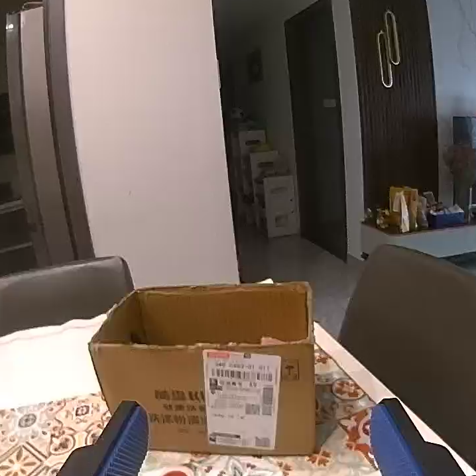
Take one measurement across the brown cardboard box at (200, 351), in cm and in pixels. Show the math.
Real size ≈ 20.5 cm
Edges: (199, 286), (204, 452)
Apparent size = √((204 − 199)² + (452 − 286)²) = 166 px
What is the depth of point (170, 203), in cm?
158.6
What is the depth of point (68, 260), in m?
1.642
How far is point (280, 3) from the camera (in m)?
3.007
